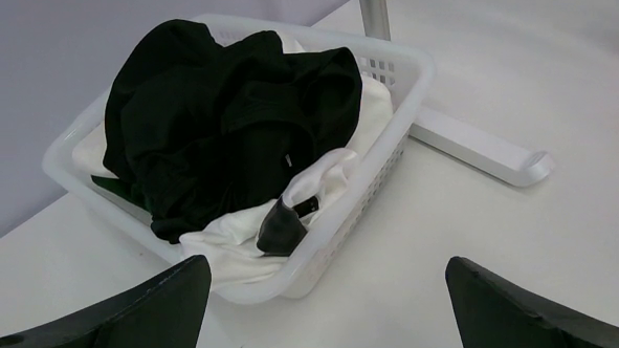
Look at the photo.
How much does the wrist need to advance for the fingertips to be even with the cloth at 226,241?
Roughly 0.086 m ahead of the tips.
How far must the jaws travel forward to reach the level of the white basket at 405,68?
Still 0.253 m.
How far the fingers are from the black garment at 213,126?
0.195 m away.
